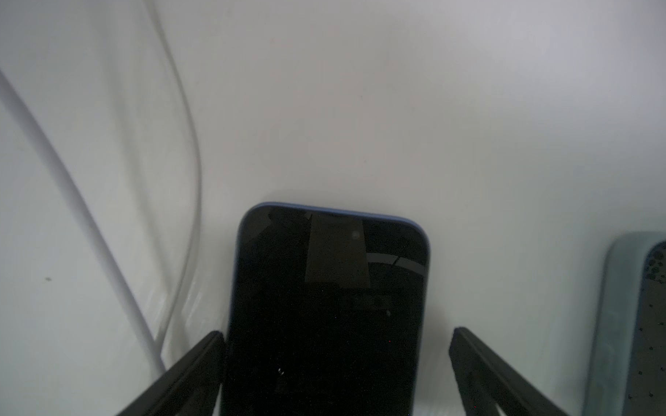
Operator: How far does pixel (621, 51) lie from the point of view of this shot in cm? Leave out the unit.
Robot: 10.4
Operator: How far back from the lens is pixel (118, 104) in cm? Leave out the unit.
Robot: 10.1
Operator: So how far away from us is pixel (376, 73) in this picture in cm? Leave out the unit.
Robot: 10.3
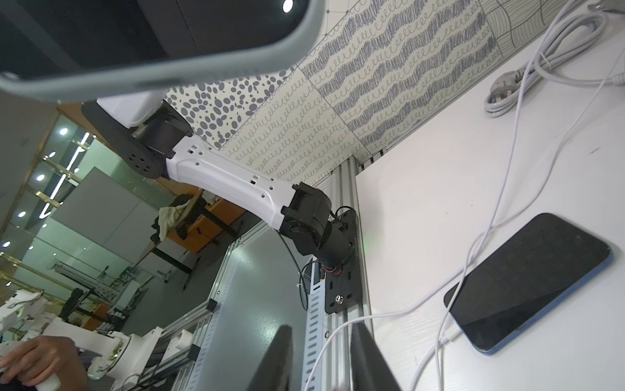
Operator: How far does pixel (218, 374) lie from the point of view of this shot in cm? Leave out the unit.
Robot: 56.5
Operator: How far back from the lens is pixel (340, 104) in cm? Leave out the unit.
Robot: 65.2
Operator: So how far away from us is pixel (216, 117) in this picture in cm? Leave out the unit.
Robot: 69.7
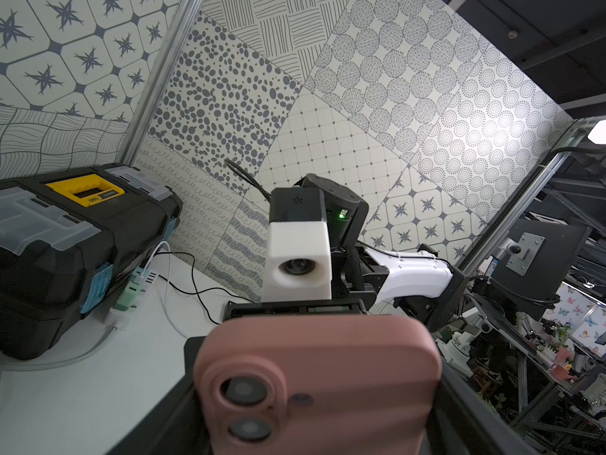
Operator: How far does pixel (238, 58) lie from the point of view of this shot in cm? Leave out the unit.
Robot: 70.6
Operator: How far back from the lens is pixel (225, 29) in cm? Leave out the unit.
Robot: 69.6
Operator: So how far away from us is pixel (486, 259) in this picture in cm? Leave out the unit.
Robot: 77.4
